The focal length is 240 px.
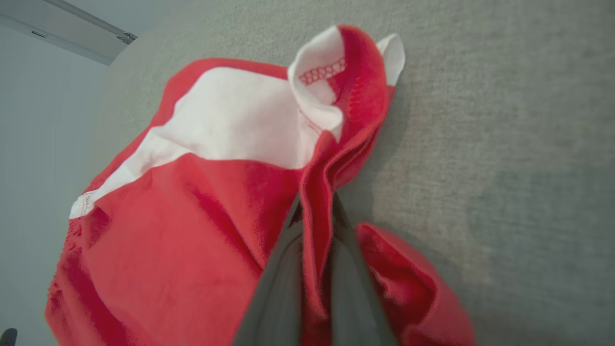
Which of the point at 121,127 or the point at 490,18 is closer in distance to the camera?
the point at 490,18

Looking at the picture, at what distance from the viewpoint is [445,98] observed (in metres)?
0.09

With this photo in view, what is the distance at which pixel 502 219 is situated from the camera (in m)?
0.07

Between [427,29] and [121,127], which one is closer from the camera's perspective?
[427,29]

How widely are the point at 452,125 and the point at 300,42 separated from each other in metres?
0.10

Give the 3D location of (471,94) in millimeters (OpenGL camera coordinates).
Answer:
(61, 29, -88)

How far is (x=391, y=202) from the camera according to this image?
9.4 cm

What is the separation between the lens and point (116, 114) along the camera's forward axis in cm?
29.7

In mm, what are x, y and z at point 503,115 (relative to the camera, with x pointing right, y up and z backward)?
(68, 20, -81)

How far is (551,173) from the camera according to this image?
72 mm

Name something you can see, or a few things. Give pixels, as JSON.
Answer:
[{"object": "garment", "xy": [191, 230]}]

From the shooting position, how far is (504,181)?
0.254ft

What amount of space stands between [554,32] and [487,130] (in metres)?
0.04

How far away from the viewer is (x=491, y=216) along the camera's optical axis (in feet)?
0.25

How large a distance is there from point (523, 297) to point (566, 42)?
87 mm

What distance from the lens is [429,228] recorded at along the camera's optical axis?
85 mm

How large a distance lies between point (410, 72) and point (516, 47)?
0.04 metres

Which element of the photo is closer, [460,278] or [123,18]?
[460,278]
